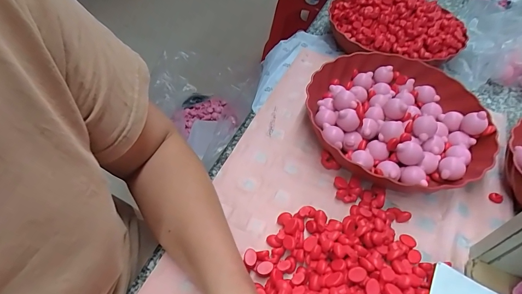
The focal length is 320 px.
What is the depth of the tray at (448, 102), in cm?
43.7
